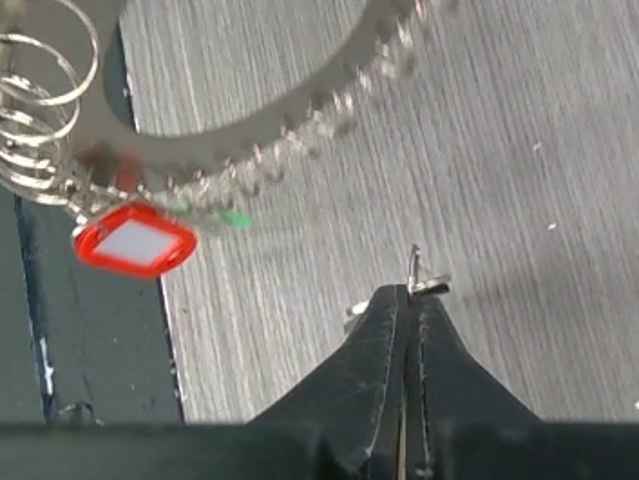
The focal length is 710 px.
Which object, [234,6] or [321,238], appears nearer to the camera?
[321,238]

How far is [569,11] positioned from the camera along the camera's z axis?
0.959 ft

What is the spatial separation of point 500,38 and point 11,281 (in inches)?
9.61

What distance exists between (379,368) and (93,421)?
258 millimetres

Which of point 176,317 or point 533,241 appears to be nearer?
point 533,241

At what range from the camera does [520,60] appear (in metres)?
0.295

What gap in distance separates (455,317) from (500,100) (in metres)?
0.095

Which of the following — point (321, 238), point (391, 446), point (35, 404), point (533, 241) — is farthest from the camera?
point (35, 404)

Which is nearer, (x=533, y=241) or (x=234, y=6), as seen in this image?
(x=533, y=241)

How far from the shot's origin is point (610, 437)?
1.29 inches

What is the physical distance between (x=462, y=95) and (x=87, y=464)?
28.4 centimetres

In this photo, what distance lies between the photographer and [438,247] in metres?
0.296

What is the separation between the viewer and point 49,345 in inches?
13.21

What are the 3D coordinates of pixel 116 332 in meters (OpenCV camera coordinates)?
(-0.088, 0.040, 0.328)

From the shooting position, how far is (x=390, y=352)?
10.6 cm

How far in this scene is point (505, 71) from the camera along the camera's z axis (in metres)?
0.296

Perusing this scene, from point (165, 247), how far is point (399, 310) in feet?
0.329

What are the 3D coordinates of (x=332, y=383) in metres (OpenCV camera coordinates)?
(0.002, 0.019, 0.095)

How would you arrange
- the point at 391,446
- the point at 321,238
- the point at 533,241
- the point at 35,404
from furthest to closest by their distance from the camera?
1. the point at 35,404
2. the point at 321,238
3. the point at 533,241
4. the point at 391,446

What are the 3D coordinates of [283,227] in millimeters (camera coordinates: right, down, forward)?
(-15, -6, 314)

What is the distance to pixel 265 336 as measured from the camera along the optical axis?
31.1cm

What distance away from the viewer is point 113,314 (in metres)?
0.329

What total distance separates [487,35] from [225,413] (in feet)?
0.652
